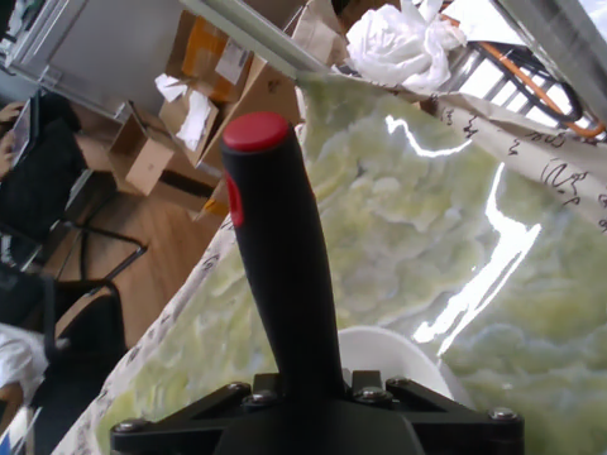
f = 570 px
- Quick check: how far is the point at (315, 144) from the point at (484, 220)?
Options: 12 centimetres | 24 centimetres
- 24 centimetres
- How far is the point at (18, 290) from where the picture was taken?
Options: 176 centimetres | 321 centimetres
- 176 centimetres
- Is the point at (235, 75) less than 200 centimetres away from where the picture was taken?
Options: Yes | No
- Yes
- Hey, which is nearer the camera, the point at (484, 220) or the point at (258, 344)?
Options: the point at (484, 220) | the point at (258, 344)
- the point at (484, 220)
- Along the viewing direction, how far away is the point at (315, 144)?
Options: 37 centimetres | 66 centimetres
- 66 centimetres
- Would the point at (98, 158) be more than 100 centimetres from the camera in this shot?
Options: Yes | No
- Yes
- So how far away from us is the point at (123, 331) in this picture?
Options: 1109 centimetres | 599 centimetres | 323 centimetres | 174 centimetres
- 174 centimetres
